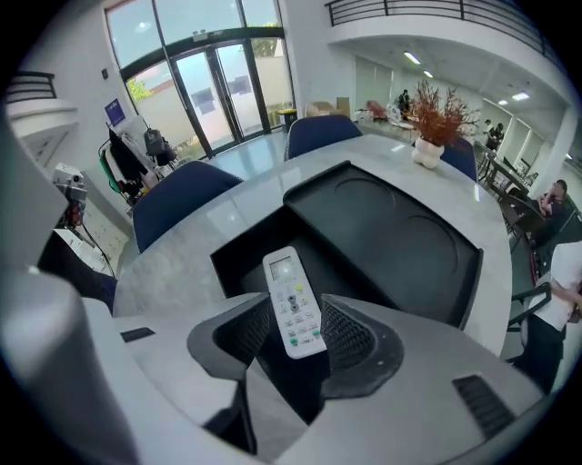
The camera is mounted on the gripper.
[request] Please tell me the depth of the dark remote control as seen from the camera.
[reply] This photo doesn't show any dark remote control.
[request] Find the difference in distance from the camera, point (347, 108) versus point (186, 168).
[reply] It's 289.0 cm farther away.
[request] What's the range from the camera to point (319, 347)?
[reply] About 10.9 cm from the camera.
[request] Locate a white remote control and estimate the distance from the camera (centimeters).
[reply] (293, 304), 13.9 cm
